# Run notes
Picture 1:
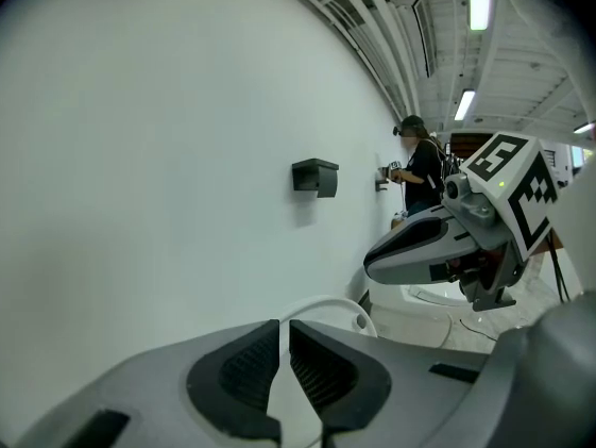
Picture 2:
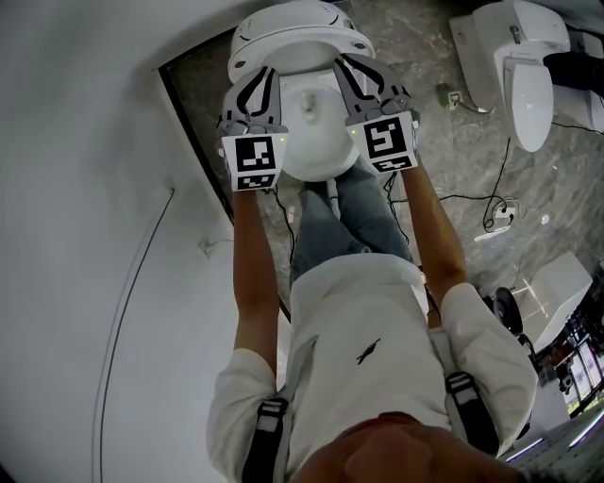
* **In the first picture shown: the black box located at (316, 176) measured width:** 108 mm
